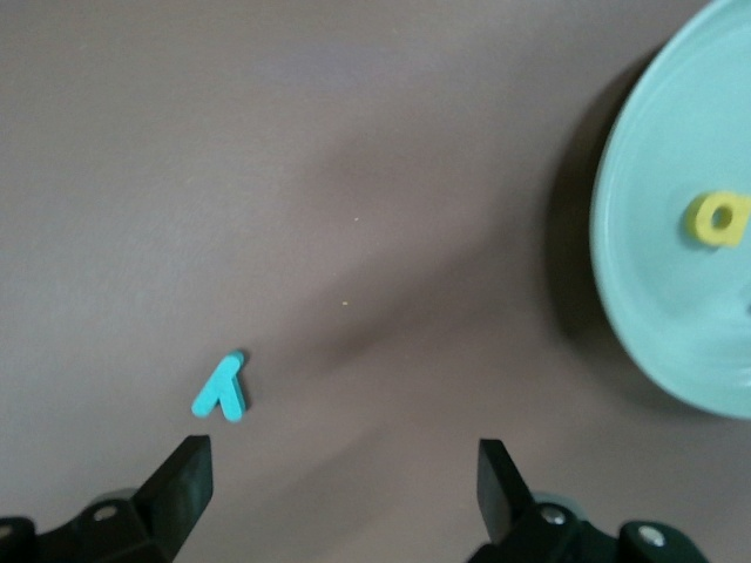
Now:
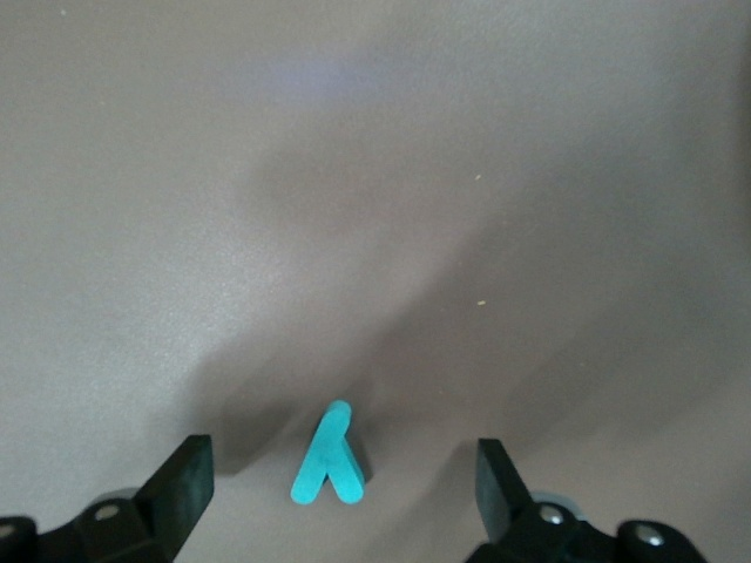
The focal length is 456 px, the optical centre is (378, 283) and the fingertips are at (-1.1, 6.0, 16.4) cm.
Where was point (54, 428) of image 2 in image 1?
[28, 335]
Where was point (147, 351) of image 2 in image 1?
[105, 293]
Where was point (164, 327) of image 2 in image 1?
[120, 279]
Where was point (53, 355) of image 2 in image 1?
[35, 283]
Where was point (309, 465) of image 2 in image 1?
[207, 391]
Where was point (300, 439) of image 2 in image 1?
[205, 372]
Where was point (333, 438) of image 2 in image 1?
[227, 375]
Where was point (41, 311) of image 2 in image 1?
[31, 250]
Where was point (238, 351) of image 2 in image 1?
[171, 305]
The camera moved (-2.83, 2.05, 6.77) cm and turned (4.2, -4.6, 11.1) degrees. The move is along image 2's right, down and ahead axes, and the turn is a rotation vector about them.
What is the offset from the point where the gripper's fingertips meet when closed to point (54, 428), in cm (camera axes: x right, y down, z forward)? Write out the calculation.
Same point in image 1: (28, 335)
Lens distortion: small
With the camera's turn undone = (28, 335) rotated by (-4.2, 4.6, -11.1) degrees = (96, 426)
Parallax in x = 96 − 54 = 42 px
Pixels from centre = 96 − 378 = -282 px
Depth = (focal length × move right − pixels from centre × move ahead) / parallax = (456 × (-2.83) − (-282) × 6.77) / 42 = (-1290.48 − (-1909.14)) / 42 = 618.66 / 42 = 14.7 cm
Right of the camera ≈ -10.6 cm
Down from the camera ≈ 4.8 cm
From the fingertips = (right, down, depth) − fingertips = (-10.6, 4.8, 14.7) − (-1.1, 6.0, 16.4) = (-9.5, -1.2, -1.7) cm
Is that point where the fingertips would close? no
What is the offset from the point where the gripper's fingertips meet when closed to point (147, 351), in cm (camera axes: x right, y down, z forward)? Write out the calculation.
Same point in image 1: (105, 293)
Lens distortion: small
With the camera's turn undone = (105, 293) rotated by (-4.2, 4.6, -11.1) degrees = (160, 372)
Parallax in y = 372 − 351 = 21 px
Pixels from centre = 372 − 283 = 89 px
Depth = (focal length × move down − pixels from centre × move ahead) / parallax = (456 × 2.05 − 89 × 6.77) / 21 = (934.8 − 602.53) / 21 = 332.27 / 21 = 15.8 cm
Right of the camera = (x − centre x) × depth / focal length = (147 − 378) × 15.8 / 456 = -8.0 cm
Down from the camera = (y − centre y) × depth / focal length = (351 − 283) × 15.8 / 456 = 2.4 cm
From the fingertips = (right, down, depth) − fingertips = (-8.0, 2.4, 15.8) − (-1.1, 6.0, 16.4) = (-6.9, -3.6, -0.6) cm
Is that point where the fingertips would close? no
